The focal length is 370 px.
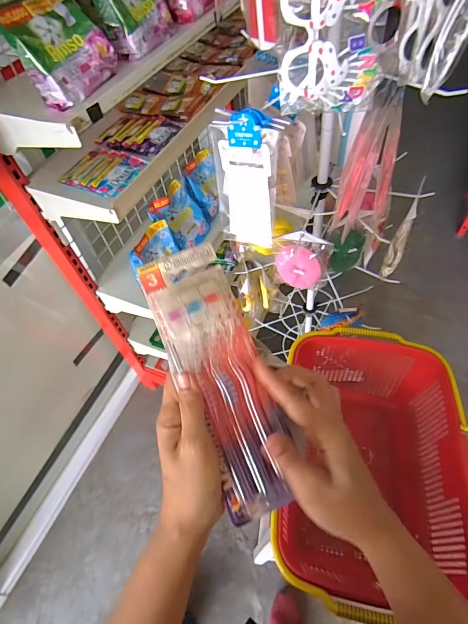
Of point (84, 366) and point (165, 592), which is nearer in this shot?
point (165, 592)

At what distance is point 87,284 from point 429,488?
929 millimetres

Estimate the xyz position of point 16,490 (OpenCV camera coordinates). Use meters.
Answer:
(-0.747, 0.607, 1.336)

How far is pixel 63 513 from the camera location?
140.8 centimetres

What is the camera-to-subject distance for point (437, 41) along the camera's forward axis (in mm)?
367

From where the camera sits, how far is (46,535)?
4.468 feet

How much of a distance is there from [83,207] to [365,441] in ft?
2.472

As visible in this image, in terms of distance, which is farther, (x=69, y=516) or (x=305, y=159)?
(x=69, y=516)

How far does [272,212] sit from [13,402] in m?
1.218

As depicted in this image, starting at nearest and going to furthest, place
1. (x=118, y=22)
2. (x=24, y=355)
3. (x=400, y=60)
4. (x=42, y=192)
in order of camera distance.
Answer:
1. (x=400, y=60)
2. (x=118, y=22)
3. (x=42, y=192)
4. (x=24, y=355)

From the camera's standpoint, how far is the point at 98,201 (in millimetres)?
690

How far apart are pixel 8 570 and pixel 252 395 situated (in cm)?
142.9

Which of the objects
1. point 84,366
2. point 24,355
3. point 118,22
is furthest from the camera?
point 84,366

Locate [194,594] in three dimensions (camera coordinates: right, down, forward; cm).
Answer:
(-12.4, 88.5, 124.4)

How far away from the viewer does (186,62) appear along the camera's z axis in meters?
0.999

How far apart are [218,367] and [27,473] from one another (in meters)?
1.368

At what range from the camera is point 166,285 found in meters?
0.336

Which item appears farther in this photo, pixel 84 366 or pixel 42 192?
pixel 84 366

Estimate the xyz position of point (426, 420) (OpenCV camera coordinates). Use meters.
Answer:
(0.386, 0.215, 0.762)

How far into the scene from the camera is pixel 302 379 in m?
0.337

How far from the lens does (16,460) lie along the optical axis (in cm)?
134.7

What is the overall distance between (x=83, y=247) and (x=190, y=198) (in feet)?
1.062

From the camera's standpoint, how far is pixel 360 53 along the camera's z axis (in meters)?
0.389
